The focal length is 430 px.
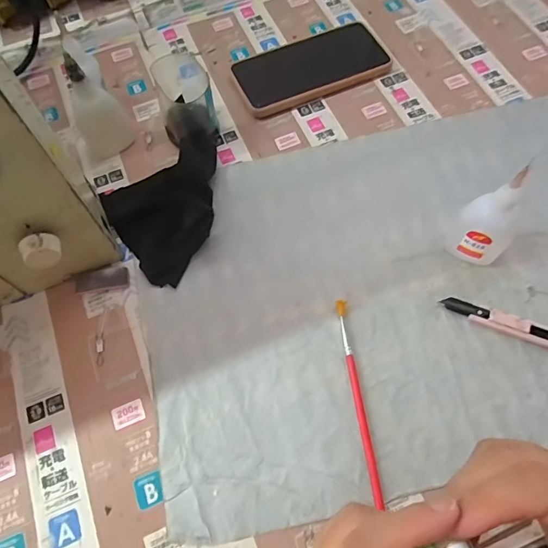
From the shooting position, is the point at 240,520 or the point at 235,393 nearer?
the point at 240,520

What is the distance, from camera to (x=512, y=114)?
0.429m

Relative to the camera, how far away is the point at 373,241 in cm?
37.5

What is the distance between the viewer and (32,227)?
0.300 metres

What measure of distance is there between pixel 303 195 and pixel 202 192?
9.2 centimetres

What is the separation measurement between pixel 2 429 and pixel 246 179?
284 millimetres

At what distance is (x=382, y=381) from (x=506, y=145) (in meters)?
0.264

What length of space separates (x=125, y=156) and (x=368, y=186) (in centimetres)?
24.0

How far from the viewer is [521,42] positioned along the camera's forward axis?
46.4 cm

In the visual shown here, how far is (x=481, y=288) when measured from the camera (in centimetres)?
35.3

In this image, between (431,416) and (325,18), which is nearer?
(431,416)

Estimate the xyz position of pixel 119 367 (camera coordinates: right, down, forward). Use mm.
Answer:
(-121, 73, 335)

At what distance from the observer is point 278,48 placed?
0.480 m

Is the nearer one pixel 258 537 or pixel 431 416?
pixel 258 537

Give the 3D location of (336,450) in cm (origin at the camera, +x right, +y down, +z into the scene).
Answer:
(4.4, 12.5, 30.2)

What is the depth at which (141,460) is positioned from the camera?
1.004 feet

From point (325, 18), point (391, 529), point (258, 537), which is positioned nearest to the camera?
point (391, 529)

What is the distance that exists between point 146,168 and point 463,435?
356 millimetres

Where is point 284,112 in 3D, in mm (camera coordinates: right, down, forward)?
(10, -165, 440)

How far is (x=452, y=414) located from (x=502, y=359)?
60 mm

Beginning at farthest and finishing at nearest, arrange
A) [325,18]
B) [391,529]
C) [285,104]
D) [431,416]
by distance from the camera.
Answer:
[325,18] → [285,104] → [431,416] → [391,529]

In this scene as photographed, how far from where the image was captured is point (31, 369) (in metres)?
0.336

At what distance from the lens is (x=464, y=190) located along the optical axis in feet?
1.287
